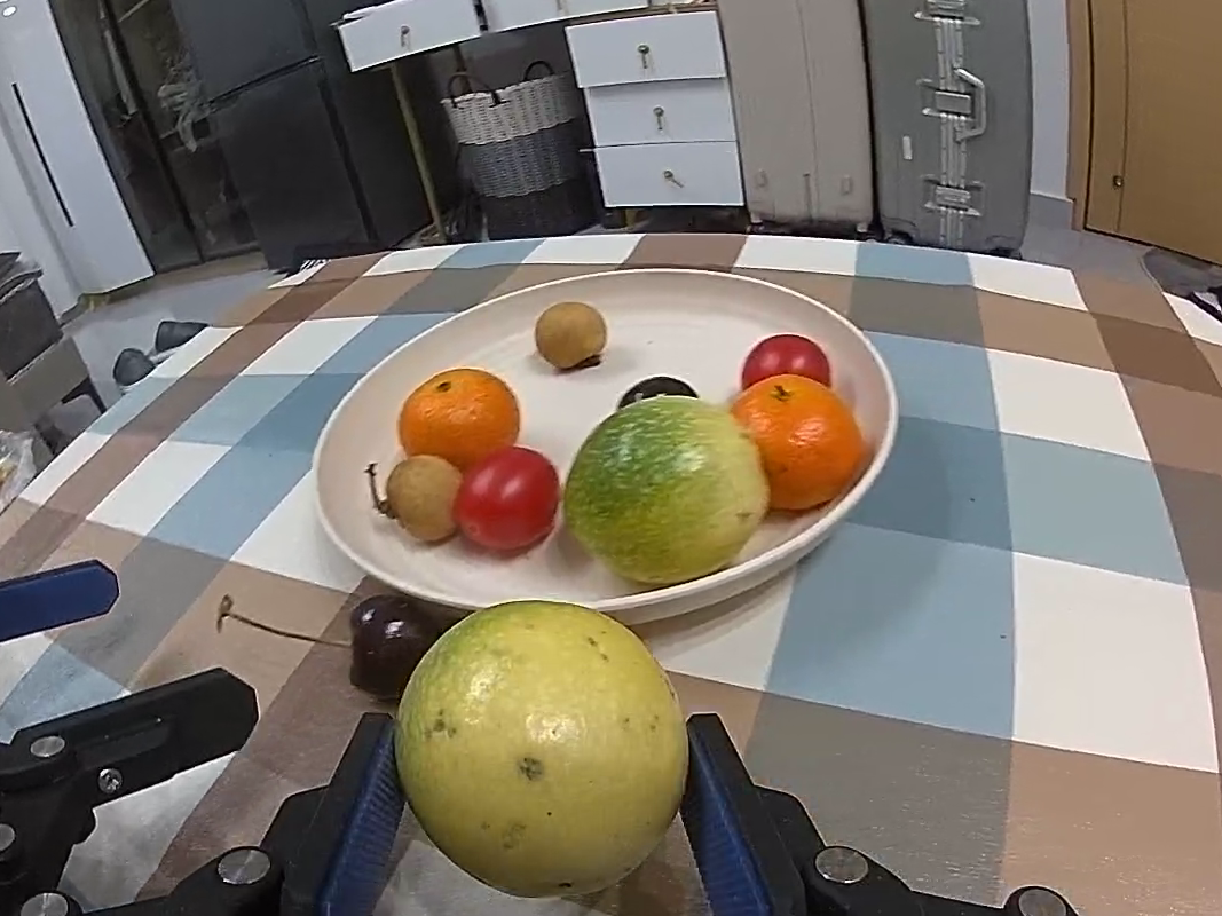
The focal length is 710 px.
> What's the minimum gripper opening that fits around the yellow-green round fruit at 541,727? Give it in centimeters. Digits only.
4.5
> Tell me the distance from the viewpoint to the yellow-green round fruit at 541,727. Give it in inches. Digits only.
3.9
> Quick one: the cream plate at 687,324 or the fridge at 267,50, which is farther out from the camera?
fridge
